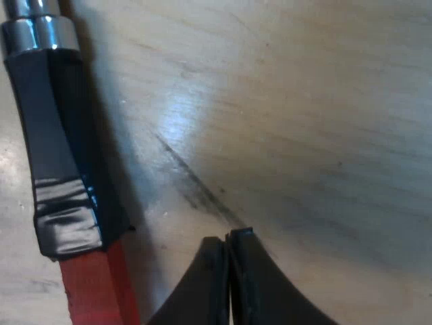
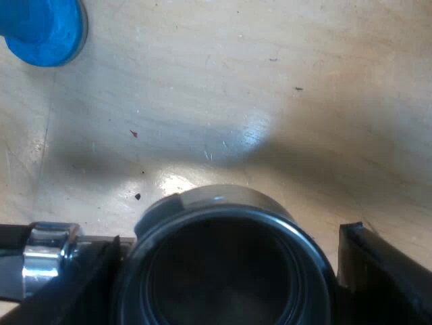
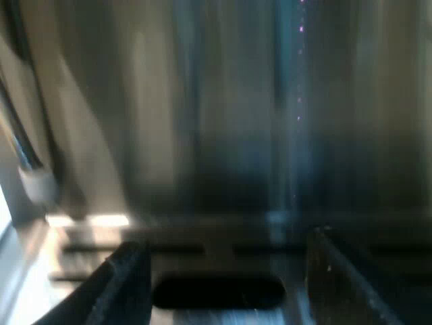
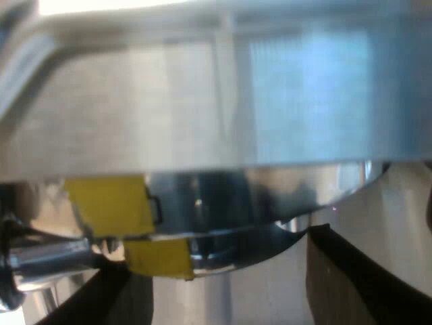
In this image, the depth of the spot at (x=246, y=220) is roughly 9 cm.
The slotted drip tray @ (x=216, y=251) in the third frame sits 19 cm from the camera.
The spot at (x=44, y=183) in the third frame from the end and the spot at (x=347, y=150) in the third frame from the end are 19 cm apart.
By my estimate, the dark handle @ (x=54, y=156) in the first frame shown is 14 cm from the camera.
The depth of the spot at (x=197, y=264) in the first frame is 10 cm.
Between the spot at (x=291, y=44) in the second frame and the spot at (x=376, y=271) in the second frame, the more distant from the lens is the spot at (x=291, y=44) in the second frame.
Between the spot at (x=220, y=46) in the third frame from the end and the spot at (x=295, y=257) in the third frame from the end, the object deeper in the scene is the spot at (x=220, y=46) in the third frame from the end.
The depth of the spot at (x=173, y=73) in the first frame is 16 cm.
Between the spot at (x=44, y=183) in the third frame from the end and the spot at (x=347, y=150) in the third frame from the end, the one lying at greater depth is the spot at (x=44, y=183) in the third frame from the end.
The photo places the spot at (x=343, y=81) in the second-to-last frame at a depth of 16 cm.
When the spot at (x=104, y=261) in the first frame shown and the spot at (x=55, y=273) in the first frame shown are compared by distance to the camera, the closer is the spot at (x=104, y=261) in the first frame shown.
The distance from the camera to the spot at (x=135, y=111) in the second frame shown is 25 cm.
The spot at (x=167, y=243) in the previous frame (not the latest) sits 19 cm from the camera.
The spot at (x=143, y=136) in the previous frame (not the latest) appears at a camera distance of 18 cm.
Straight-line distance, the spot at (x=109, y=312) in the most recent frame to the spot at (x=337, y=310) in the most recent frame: 5 cm.
